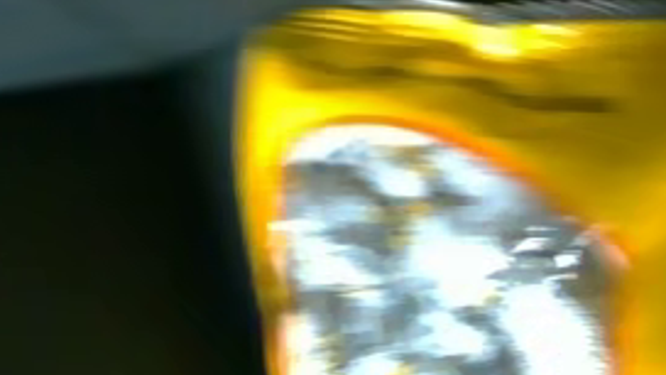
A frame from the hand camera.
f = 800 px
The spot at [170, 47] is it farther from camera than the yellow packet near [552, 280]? yep
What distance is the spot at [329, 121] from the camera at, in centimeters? 13.6 centimeters
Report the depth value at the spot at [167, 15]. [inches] 6.2 inches
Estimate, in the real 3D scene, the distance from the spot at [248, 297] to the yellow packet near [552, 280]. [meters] 0.102 meters
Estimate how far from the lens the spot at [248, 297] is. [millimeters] 200 millimeters
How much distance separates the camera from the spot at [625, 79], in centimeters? 11.0 centimeters
